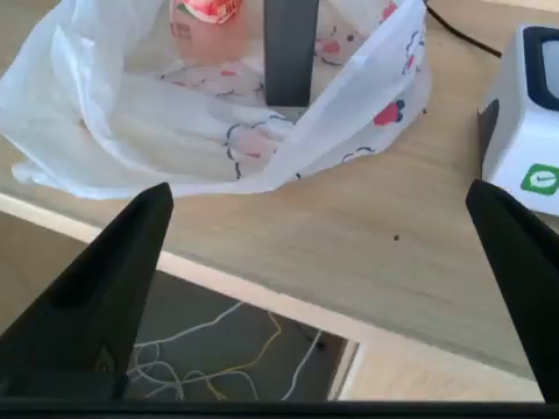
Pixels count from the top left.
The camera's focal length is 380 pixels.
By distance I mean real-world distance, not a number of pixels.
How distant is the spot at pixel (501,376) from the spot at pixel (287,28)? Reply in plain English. Approximately 233 mm.
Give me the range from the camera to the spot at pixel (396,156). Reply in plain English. Estimated at 252 mm.
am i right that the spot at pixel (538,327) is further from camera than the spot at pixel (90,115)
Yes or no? No.
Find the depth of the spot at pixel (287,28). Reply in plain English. It's about 254 mm away.
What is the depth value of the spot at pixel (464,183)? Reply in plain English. Looks like 237 mm.
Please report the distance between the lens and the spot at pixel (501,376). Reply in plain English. Roughly 163 mm from the viewpoint.
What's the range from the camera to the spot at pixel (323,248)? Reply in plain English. Maybe 198 mm.
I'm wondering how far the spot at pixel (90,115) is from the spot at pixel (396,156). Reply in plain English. I'd say 190 mm.
